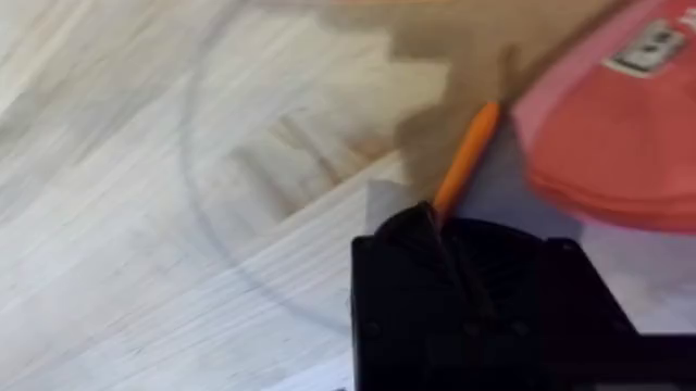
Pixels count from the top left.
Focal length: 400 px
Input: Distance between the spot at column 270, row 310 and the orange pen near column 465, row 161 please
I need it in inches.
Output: About 5.7 inches, straight-line.
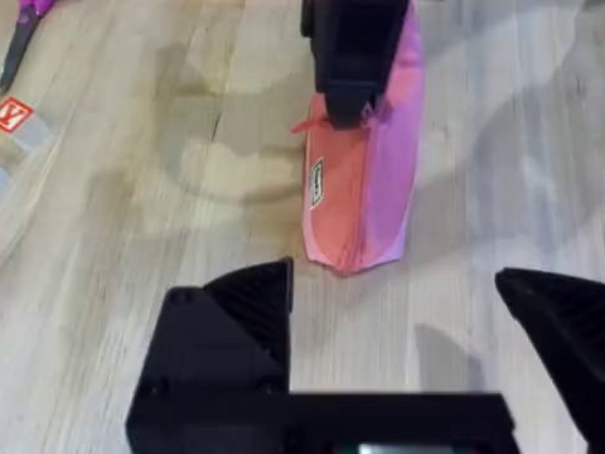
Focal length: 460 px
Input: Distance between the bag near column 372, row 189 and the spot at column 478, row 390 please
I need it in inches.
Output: About 6.5 inches, straight-line.
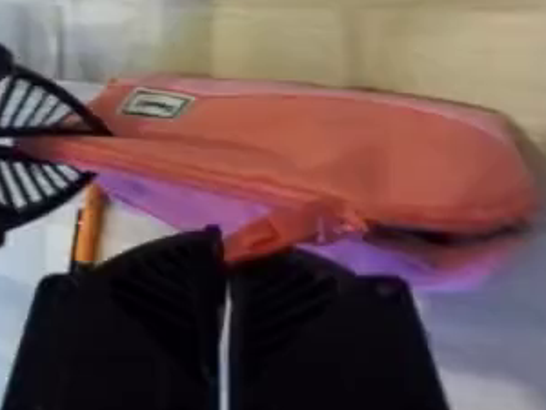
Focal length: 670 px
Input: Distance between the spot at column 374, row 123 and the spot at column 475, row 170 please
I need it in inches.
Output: About 1.7 inches, straight-line.
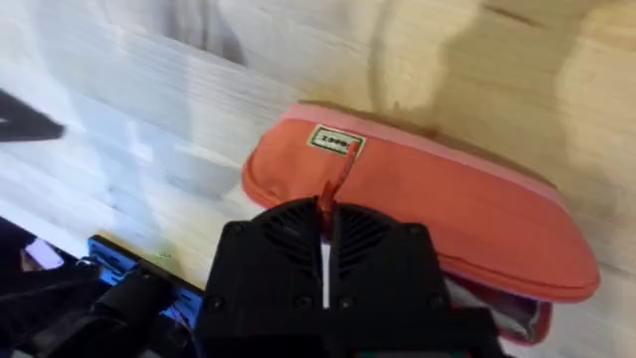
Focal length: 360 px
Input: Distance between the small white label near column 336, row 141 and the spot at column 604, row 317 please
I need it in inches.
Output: About 10.0 inches, straight-line.
